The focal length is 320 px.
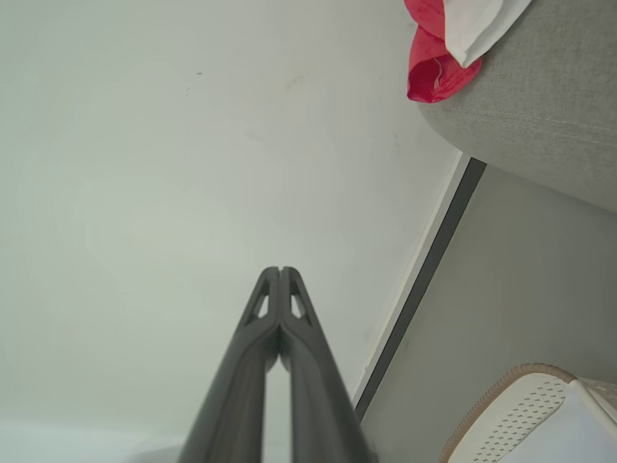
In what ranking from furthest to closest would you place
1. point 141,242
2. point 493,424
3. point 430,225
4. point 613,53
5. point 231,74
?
1. point 430,225
2. point 141,242
3. point 231,74
4. point 493,424
5. point 613,53

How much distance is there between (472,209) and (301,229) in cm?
38.1

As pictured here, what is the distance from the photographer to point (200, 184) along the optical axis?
2.050 ft

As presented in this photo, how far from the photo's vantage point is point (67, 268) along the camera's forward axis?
2.121ft

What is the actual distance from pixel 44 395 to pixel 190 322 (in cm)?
50.8

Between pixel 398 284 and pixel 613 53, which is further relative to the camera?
pixel 398 284

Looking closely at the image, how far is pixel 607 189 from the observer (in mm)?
204

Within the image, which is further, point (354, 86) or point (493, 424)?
point (354, 86)

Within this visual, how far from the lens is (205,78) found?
552mm

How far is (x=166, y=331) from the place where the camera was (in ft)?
2.484

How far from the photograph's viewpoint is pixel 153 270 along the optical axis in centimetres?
68.3

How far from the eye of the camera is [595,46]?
170 mm

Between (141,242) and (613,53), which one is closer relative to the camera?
(613,53)

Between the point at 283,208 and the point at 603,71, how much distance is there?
54.7 centimetres

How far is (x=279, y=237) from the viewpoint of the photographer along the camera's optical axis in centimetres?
70.0

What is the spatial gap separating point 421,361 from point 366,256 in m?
0.310

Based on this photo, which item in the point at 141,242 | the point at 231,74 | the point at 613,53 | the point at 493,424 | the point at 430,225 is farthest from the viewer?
the point at 430,225

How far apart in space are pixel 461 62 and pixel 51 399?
46.23 inches

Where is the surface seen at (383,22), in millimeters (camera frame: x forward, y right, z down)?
(565, 126, -355)

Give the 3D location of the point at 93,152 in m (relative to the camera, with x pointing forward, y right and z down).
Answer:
(0.566, -0.404, -0.149)

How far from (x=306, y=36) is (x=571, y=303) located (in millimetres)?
599

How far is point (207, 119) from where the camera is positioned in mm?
579

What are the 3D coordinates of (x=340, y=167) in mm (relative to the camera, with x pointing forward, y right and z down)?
(658, 62, -130)
